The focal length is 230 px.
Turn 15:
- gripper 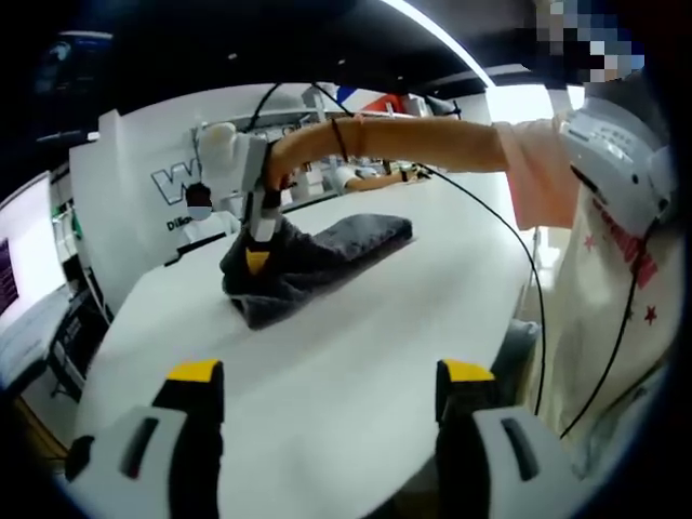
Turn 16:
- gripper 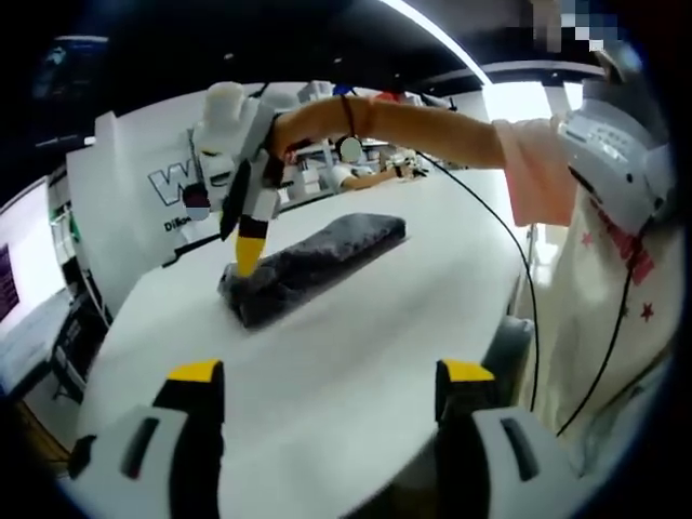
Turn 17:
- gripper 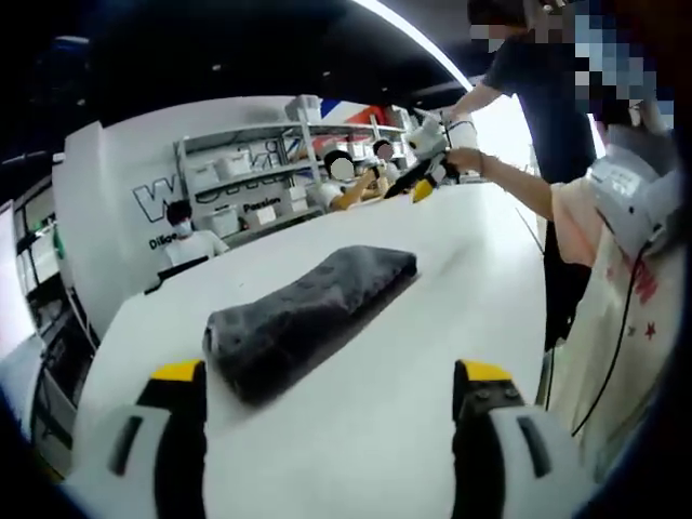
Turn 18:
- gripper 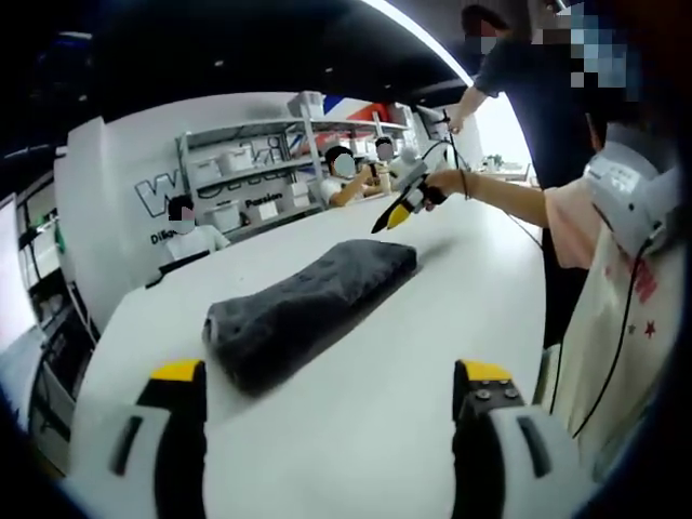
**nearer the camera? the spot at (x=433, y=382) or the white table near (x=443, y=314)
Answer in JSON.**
{"estimate": "spot at (x=433, y=382)"}

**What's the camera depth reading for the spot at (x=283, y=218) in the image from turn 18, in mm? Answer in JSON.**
{"estimate_mm": 2599}

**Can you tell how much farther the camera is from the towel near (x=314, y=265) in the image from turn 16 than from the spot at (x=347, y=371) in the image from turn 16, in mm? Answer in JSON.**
{"estimate_mm": 143}

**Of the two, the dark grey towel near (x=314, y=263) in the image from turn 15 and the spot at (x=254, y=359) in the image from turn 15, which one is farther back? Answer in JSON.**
{"estimate": "dark grey towel near (x=314, y=263) in the image from turn 15"}

